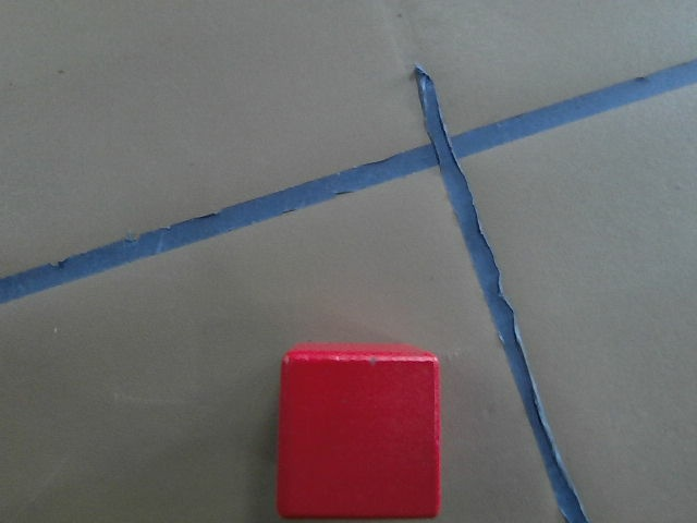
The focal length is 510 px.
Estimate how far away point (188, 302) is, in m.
0.20
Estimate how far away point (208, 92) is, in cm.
21.2
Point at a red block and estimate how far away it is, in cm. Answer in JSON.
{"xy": [359, 430], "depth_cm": 15.4}
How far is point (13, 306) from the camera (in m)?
0.20
